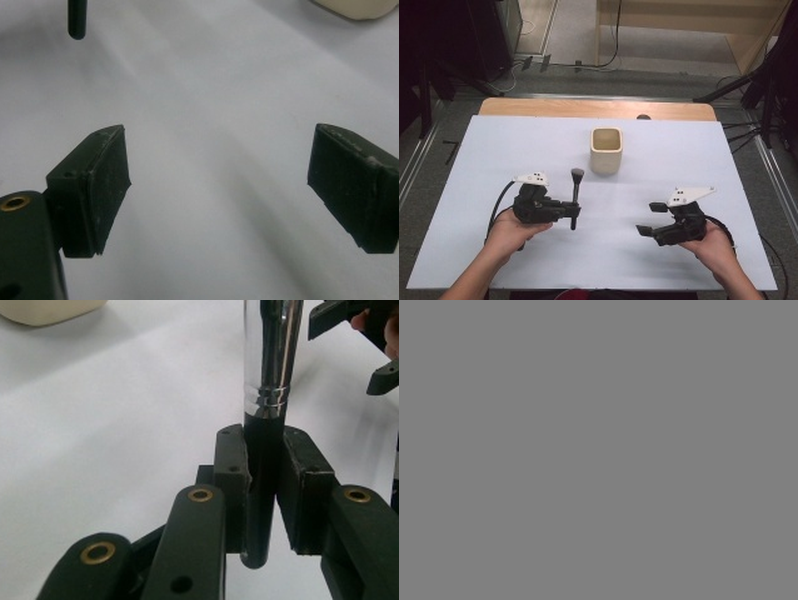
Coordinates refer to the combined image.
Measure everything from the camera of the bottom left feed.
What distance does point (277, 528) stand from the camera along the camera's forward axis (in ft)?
0.63

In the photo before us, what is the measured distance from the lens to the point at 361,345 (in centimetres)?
41.1

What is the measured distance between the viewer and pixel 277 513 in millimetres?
198

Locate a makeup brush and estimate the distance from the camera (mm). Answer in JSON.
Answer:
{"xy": [270, 365], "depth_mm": 80}

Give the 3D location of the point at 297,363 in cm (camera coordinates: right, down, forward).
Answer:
(10.7, -9.4, 31.0)

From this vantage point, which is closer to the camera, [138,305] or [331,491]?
[331,491]

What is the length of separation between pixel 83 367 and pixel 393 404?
36.8cm

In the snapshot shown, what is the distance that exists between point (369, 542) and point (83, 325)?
0.22 metres

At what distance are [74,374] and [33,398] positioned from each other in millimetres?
30

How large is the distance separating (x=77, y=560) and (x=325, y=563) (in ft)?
0.19

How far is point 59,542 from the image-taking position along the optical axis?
0.14 metres

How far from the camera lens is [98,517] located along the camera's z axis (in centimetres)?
15.3

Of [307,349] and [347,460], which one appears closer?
[347,460]

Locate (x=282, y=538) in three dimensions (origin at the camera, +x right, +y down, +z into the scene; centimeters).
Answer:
(5.5, 5.8, 19.0)

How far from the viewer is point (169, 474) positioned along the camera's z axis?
18.1 centimetres

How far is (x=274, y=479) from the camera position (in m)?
0.10

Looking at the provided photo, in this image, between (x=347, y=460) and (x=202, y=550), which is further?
(x=347, y=460)

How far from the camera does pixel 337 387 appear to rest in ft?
1.04
